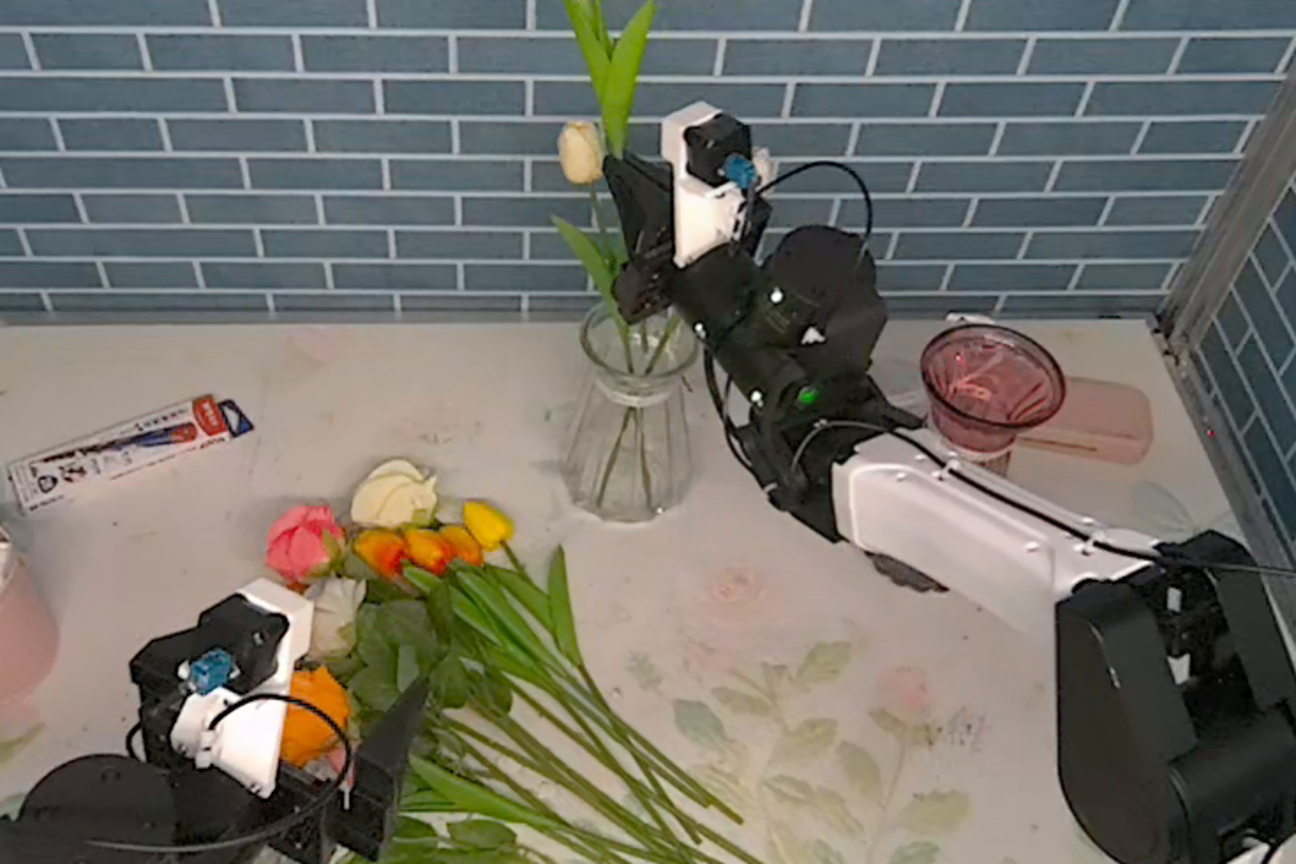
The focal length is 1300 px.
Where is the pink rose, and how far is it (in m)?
(298, 540), 0.997 m
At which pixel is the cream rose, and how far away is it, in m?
(392, 484), 1.054 m
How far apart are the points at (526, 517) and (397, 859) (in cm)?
31.5
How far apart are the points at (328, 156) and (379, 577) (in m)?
0.391
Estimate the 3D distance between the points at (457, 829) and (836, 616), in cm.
34.2
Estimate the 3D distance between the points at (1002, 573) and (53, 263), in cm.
94.1
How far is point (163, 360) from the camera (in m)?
1.216
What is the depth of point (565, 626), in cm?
101.5
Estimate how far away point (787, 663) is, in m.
1.005
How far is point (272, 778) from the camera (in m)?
0.580
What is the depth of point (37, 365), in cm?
121.1
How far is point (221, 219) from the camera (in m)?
1.187
